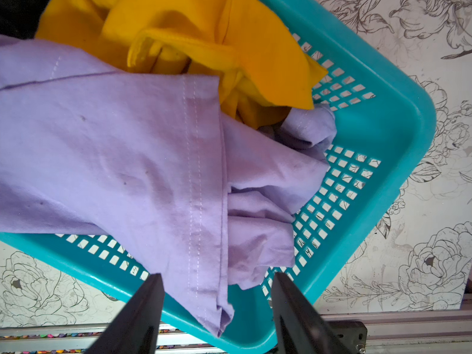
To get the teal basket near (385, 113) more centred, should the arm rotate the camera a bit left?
no

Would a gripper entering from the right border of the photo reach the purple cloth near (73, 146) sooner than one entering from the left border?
no

